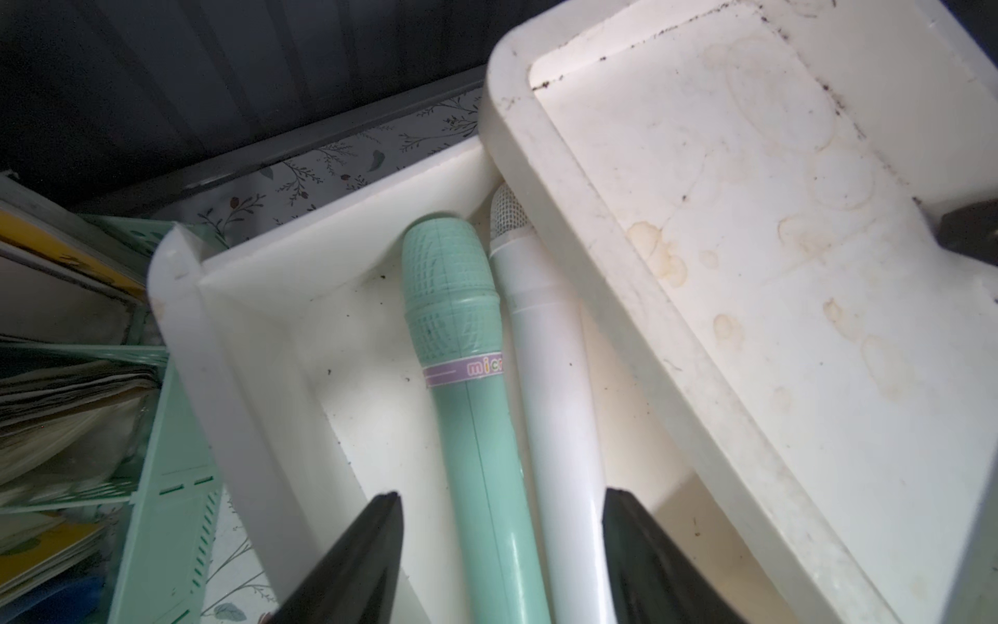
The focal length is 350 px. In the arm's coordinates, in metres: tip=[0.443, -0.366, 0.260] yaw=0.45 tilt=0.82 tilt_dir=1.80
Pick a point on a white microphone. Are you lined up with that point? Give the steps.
White microphone: at (544, 352)
Spot straight below the gripper: (493, 504)
Error right in the picture ≈ 0.030 m
Error up in the picture ≈ 0.050 m
Picture right, in the arm's axes = (cos(yaw), sin(yaw)) = (cos(0.45), sin(0.45)) = (0.900, 0.435)
Picture up, in the arm's axes = (-sin(yaw), cos(yaw)) = (-0.435, 0.900)
Move = error right × picture right + error up × picture up = 0.030 × (0.900, 0.435) + 0.050 × (-0.435, 0.900) = (0.005, 0.058) m
Target = tip + move = (0.443, -0.366) + (0.005, 0.058) = (0.448, -0.308) m
Distance to move = √(0.005² + 0.058²) = 0.058 m
Lined up (within 0.02 m)? 0.058 ≥ 0.02, so no
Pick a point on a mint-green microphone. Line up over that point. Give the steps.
Mint-green microphone: at (463, 334)
Spot straight below the gripper: (493, 504)
Error right in the picture ≈ -0.006 m
Error up in the picture ≈ 0.055 m
Picture right, in the arm's axes = (cos(yaw), sin(yaw)) = (cos(0.45), sin(0.45)) = (0.900, 0.435)
Picture up, in the arm's axes = (-sin(yaw), cos(yaw)) = (-0.435, 0.900)
Move = error right × picture right + error up × picture up = -0.006 × (0.900, 0.435) + 0.055 × (-0.435, 0.900) = (-0.029, 0.047) m
Target = tip + move = (0.443, -0.366) + (-0.029, 0.047) = (0.414, -0.319) m
Distance to move = √((-0.029)² + 0.047²) = 0.055 m
Lined up before the move (within 0.02 m)? 0.055 ≥ 0.02, so no
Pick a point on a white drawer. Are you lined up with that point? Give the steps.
White drawer: at (183, 302)
Spot straight below the gripper: (493, 504)
Error right in the picture ≈ -0.100 m
Error up in the picture ≈ 0.057 m
Picture right, in the arm's axes = (cos(yaw), sin(yaw)) = (cos(0.45), sin(0.45)) = (0.900, 0.435)
Picture up, in the arm's axes = (-sin(yaw), cos(yaw)) = (-0.435, 0.900)
Move = error right × picture right + error up × picture up = -0.100 × (0.900, 0.435) + 0.057 × (-0.435, 0.900) = (-0.115, 0.008) m
Target = tip + move = (0.443, -0.366) + (-0.115, 0.008) = (0.328, -0.358) m
Distance to move = √((-0.115)² + 0.008²) = 0.115 m
Lined up (within 0.02 m)? 0.115 ≥ 0.02, so no
